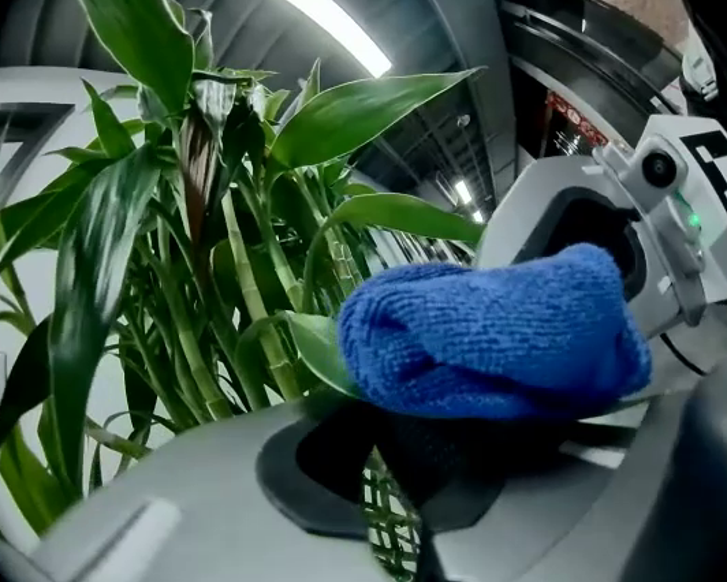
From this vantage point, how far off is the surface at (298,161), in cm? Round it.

21 cm.

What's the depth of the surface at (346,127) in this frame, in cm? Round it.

15 cm.

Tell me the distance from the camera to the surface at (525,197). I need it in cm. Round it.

7 cm.

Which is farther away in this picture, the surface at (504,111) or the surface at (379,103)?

The surface at (504,111).

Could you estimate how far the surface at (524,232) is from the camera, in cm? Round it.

6 cm.

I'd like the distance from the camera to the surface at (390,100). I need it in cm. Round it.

12 cm.

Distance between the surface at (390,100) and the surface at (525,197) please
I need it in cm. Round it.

13 cm.

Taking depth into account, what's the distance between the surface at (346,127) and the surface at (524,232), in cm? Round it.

17 cm.

